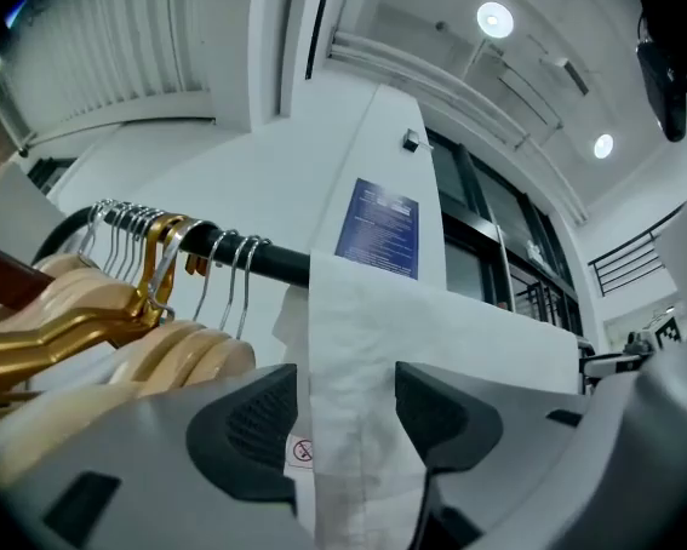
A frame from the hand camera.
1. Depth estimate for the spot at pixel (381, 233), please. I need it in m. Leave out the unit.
0.642
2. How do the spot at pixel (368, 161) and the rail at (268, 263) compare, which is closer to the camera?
rail at (268, 263)
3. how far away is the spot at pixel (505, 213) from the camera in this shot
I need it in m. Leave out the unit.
2.088
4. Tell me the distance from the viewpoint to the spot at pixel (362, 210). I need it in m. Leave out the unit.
0.665
